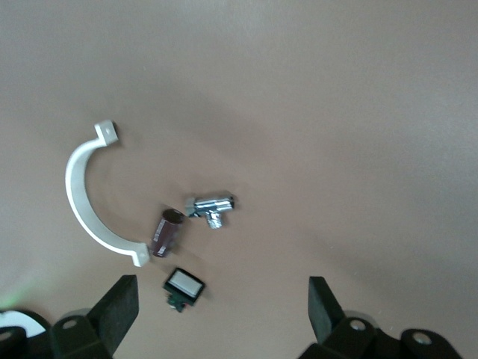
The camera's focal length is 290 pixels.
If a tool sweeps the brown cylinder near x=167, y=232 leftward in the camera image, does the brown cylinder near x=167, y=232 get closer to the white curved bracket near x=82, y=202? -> yes
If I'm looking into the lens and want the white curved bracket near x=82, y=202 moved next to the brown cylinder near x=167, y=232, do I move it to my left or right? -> left
